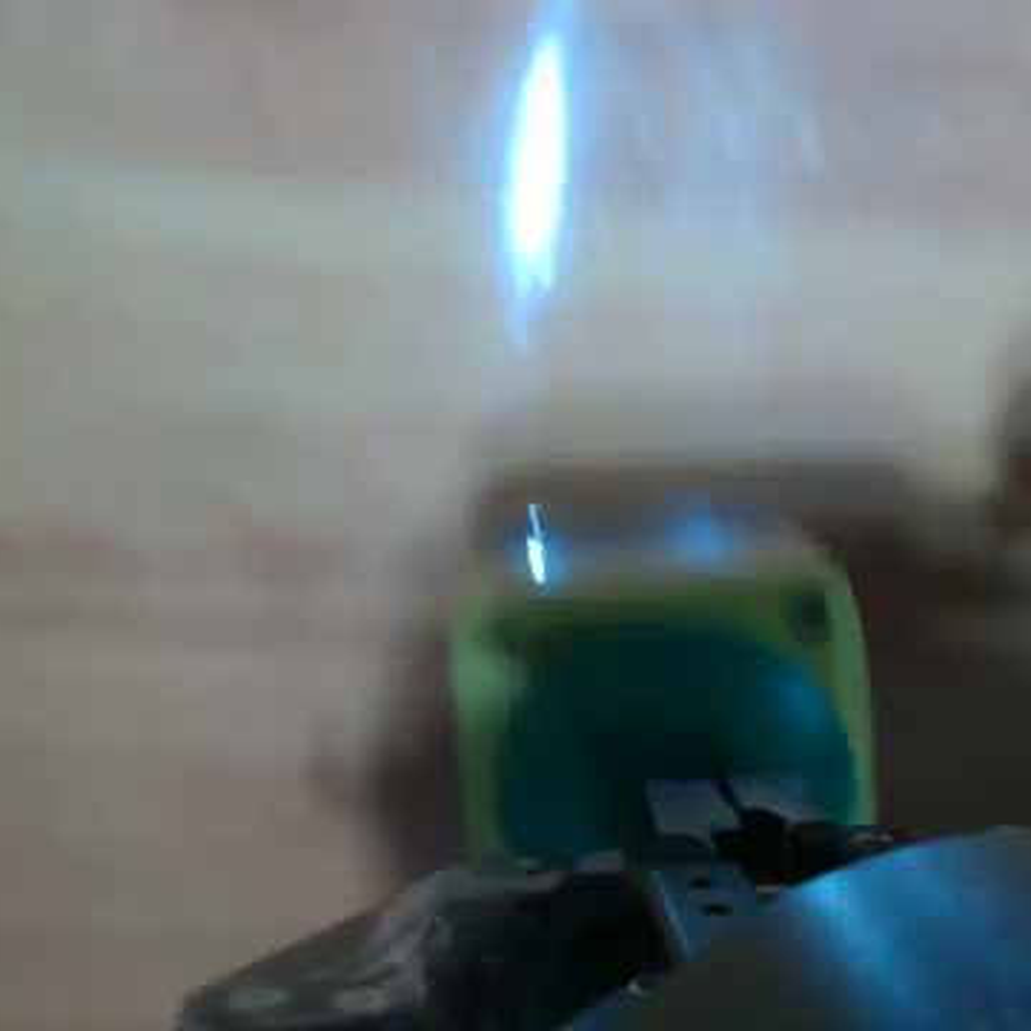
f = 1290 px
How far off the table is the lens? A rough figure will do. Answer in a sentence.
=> The lens's height over the table is 11 inches.
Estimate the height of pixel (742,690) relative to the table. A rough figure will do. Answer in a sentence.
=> Measured up from the table, pixel (742,690) is at 4 inches.
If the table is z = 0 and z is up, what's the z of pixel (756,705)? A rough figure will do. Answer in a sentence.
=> Pixel (756,705) is 4 inches above the table.
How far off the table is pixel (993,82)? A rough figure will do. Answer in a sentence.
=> Pixel (993,82) is 0 inches above the table.
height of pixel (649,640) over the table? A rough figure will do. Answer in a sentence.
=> Pixel (649,640) is 4 inches above the table.
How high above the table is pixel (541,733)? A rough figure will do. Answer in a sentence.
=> Measured up from the table, pixel (541,733) is at 4 inches.
